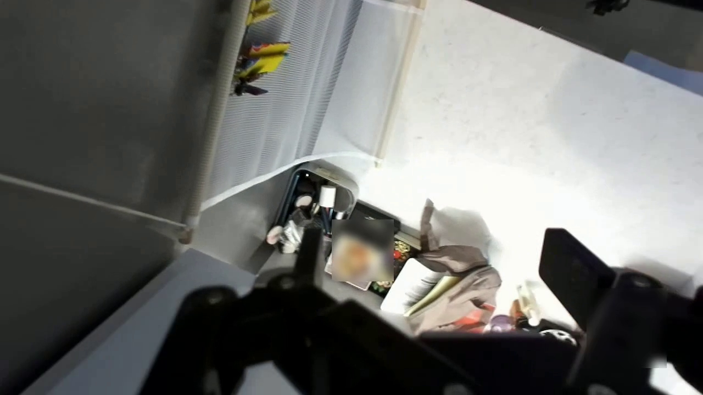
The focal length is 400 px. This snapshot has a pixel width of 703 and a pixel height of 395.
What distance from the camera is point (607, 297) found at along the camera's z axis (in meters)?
0.101

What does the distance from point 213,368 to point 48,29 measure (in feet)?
0.626

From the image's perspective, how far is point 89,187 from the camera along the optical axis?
261mm

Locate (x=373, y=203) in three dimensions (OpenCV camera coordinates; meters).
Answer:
(0.043, 0.013, 0.903)

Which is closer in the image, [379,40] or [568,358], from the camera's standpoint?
[568,358]

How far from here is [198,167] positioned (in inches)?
15.40

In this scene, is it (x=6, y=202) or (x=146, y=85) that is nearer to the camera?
(x=6, y=202)

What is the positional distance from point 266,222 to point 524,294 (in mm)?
593

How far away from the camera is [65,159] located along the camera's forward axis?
0.230 meters

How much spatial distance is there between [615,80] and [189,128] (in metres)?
0.720

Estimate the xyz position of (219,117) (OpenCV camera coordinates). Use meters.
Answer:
(-0.123, -0.073, 0.367)

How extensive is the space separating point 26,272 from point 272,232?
2.235 ft

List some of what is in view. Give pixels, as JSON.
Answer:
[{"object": "white net", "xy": [274, 118]}]

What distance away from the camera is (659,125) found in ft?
2.384

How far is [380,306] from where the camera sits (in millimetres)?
899

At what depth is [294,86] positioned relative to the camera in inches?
22.40

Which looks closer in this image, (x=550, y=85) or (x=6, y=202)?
(x=6, y=202)

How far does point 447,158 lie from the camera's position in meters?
0.832
